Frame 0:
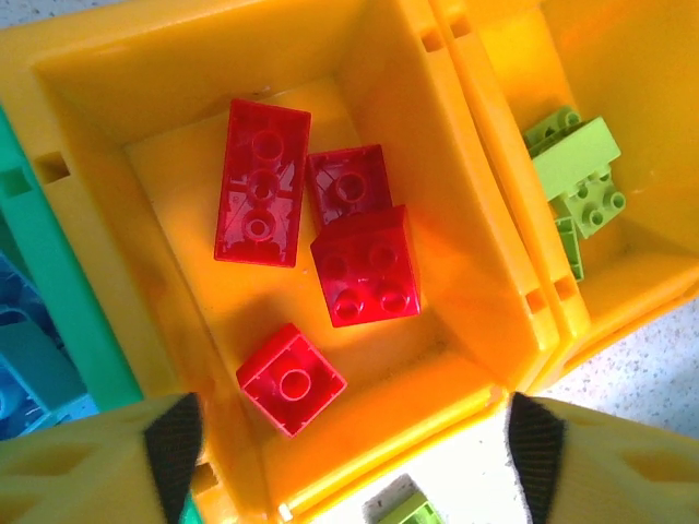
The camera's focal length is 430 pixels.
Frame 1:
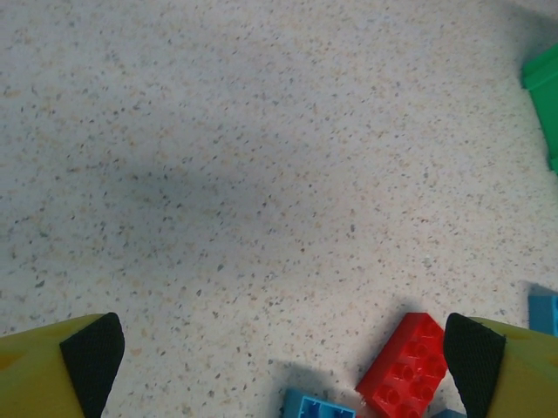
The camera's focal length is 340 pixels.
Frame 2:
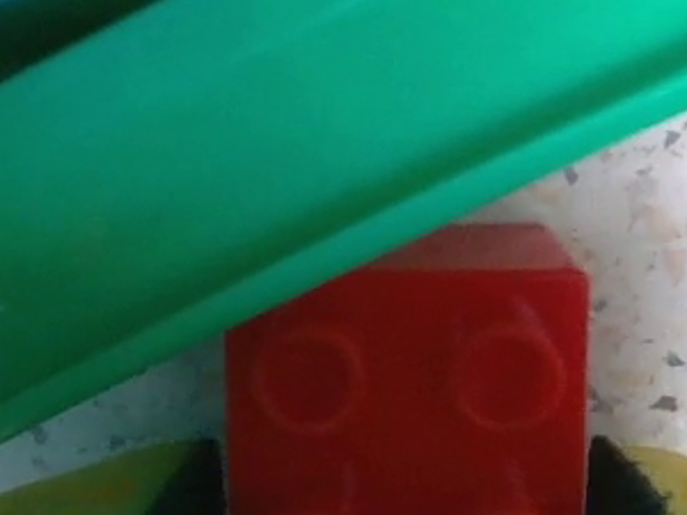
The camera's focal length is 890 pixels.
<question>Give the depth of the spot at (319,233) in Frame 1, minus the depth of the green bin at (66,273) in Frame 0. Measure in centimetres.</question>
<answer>12.1 cm</answer>
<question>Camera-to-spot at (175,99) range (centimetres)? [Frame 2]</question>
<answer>4.9 cm</answer>
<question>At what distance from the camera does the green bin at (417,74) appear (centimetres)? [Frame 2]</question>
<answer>5.2 cm</answer>
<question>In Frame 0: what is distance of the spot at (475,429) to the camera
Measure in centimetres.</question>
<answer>21.8 cm</answer>
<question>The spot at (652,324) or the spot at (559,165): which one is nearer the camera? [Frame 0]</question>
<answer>the spot at (559,165)</answer>
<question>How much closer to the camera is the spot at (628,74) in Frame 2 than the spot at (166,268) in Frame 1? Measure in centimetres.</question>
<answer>13.5 cm</answer>
